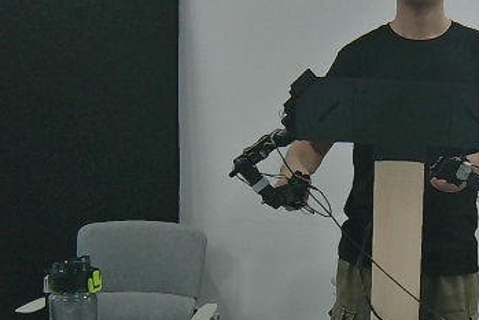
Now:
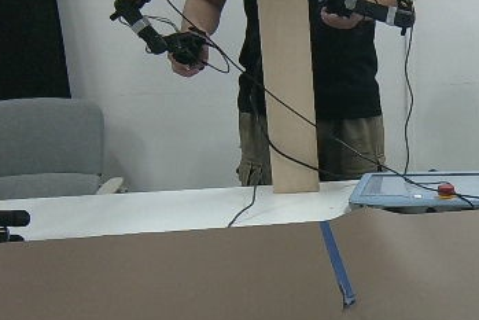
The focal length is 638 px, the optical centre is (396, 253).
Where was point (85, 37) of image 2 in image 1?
[201, 167]
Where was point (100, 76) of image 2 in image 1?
[209, 202]
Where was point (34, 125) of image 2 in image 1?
[144, 247]
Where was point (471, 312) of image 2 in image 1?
out of view
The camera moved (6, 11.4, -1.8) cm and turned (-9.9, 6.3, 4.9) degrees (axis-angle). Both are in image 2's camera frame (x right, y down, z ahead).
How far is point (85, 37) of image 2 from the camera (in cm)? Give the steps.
Match in image 1: (201, 167)
Lens distortion: small
With the camera's turn undone = (201, 167) rotated by (9.9, -6.3, -4.9) degrees = (100, 67)
Parallax in y = 67 - 37 = 30 px
Pixels from centre = 67 - 253 = -186 px
Depth = (focal length * move down - pixels from centre * move ahead) / parallax = (638 * 11.4 - (-186) * (-1.8)) / 30 = (7273.2 - 334.8) / 30 = 6938.4 / 30 = 231.3 cm
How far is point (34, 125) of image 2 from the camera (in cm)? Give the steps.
Match in image 1: (144, 247)
Lens distortion: small
With the camera's turn undone = (144, 247) rotated by (9.9, -6.3, -4.9) degrees = (50, 159)
Parallax in y = 159 - 125 = 34 px
Pixels from centre = 159 - 253 = -94 px
Depth = (focal length * move down - pixels from centre * move ahead) / parallax = (638 * 11.4 - (-94) * (-1.8)) / 34 = (7273.2 - 169.2) / 34 = 7104 / 34 = 208.9 cm
